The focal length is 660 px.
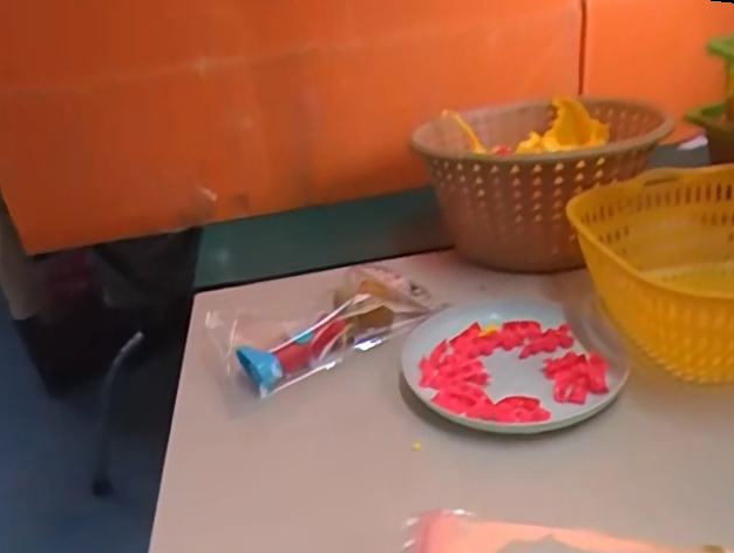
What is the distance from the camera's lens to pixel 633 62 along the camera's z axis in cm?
79.5

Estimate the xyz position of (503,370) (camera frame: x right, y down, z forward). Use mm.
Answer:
(96, 66, 462)

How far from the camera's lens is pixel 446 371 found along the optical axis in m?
0.457

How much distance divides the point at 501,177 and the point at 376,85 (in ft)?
1.252

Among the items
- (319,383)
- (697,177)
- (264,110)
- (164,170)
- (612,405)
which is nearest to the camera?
(612,405)

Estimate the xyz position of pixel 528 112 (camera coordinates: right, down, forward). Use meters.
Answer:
(0.164, -0.167, 0.674)

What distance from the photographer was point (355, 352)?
1.632ft

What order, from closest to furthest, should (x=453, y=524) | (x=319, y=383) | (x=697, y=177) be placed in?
(x=453, y=524), (x=319, y=383), (x=697, y=177)

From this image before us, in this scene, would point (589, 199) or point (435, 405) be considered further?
point (589, 199)

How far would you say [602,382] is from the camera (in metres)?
0.427

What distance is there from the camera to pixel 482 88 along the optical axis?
1026mm

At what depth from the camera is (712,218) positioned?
530 millimetres

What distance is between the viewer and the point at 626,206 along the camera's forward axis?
1.726 feet

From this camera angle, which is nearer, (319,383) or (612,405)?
(612,405)

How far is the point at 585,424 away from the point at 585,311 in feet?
0.382

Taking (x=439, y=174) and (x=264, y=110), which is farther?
(x=264, y=110)

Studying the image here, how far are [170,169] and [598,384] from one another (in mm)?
637

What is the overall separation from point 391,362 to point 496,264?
0.164 metres

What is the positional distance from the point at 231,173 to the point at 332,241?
16.5 centimetres

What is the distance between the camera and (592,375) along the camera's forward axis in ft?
1.417

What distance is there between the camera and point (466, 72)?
0.966 metres

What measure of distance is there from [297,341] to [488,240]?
0.651 ft

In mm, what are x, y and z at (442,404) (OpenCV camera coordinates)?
(49, 82, 426)
